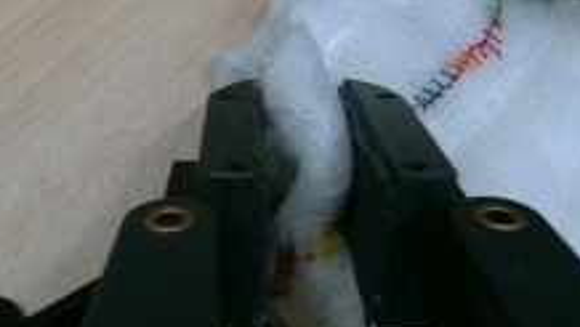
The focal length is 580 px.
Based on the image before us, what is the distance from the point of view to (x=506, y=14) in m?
0.119

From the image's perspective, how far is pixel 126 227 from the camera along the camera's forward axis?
7.0cm

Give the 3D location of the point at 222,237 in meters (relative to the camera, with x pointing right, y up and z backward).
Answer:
(-0.009, -0.010, -0.077)

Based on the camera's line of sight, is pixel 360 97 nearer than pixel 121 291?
No

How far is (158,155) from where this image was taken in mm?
111

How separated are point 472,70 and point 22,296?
92 millimetres

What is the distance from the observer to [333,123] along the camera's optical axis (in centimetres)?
9.3

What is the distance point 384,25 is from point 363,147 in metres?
0.036

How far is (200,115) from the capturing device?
0.116 m

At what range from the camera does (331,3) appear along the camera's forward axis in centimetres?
11.1

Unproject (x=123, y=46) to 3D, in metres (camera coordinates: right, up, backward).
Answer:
(-0.035, 0.024, -0.119)

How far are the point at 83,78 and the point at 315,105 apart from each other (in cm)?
5.1

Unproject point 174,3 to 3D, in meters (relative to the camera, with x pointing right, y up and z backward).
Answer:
(-0.025, 0.035, -0.124)

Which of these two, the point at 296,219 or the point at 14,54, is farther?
the point at 14,54

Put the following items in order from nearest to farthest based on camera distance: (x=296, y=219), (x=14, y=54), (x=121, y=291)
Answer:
1. (x=121, y=291)
2. (x=296, y=219)
3. (x=14, y=54)

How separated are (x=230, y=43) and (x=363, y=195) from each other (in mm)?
52

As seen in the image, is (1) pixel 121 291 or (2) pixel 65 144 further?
(2) pixel 65 144

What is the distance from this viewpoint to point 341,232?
0.095 meters

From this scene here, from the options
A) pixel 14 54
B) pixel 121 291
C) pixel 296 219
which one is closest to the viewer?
pixel 121 291

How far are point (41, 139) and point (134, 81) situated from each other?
0.022 meters

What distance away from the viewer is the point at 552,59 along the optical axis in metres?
0.119

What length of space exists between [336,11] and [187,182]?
4.6 centimetres

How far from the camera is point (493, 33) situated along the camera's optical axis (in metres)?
0.117
